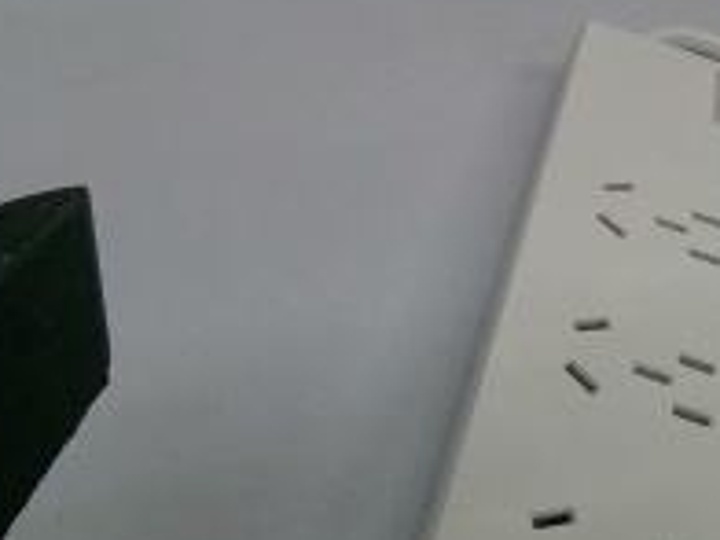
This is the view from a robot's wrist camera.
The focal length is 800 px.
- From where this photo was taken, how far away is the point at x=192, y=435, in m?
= 0.182
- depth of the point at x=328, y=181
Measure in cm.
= 23.0
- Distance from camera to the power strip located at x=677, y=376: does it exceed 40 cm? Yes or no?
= no
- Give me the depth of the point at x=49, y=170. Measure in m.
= 0.223
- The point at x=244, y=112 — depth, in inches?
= 9.6
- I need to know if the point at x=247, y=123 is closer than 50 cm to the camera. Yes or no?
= yes
